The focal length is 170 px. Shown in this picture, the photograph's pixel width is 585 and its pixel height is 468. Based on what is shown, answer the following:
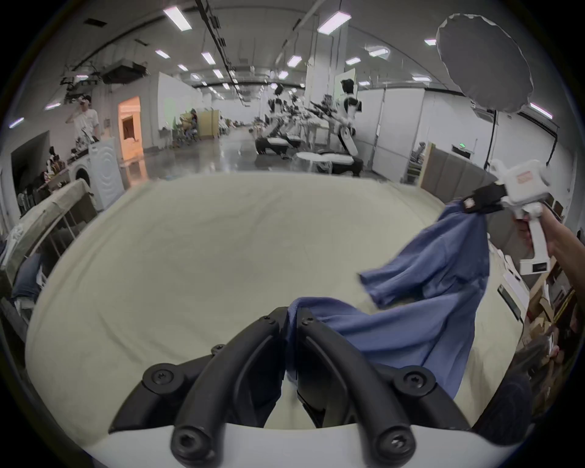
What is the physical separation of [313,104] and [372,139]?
1820 mm

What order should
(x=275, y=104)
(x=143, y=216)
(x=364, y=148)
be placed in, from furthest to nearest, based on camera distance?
1. (x=364, y=148)
2. (x=275, y=104)
3. (x=143, y=216)

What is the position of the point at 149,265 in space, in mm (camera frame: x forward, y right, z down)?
(288, -313, 67)

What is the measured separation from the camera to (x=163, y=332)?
0.191m

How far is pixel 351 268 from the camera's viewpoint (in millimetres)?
350

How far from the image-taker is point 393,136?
2.442 metres

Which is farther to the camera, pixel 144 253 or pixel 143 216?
pixel 143 216

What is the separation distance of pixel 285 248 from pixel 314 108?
262.6 cm

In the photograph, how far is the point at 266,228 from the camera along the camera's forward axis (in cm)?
44.2

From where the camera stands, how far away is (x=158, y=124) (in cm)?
415.8

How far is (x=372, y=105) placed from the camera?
107.40 inches

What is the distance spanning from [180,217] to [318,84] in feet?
20.755

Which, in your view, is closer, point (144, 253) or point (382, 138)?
point (144, 253)

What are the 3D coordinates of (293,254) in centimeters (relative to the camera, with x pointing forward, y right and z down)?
(37.0, 0.1, 4.3)

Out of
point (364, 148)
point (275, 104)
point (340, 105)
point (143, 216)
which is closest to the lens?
point (143, 216)

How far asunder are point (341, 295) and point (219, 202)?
46.8 cm

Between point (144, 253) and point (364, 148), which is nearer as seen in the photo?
point (144, 253)

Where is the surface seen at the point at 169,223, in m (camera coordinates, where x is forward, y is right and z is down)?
(0.420, -0.356, -0.034)

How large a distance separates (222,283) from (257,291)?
0.066m

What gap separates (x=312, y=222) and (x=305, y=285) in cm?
22.2

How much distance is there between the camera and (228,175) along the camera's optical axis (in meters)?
0.778

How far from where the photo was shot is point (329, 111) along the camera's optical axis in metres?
1.871

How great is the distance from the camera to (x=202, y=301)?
25.3 cm
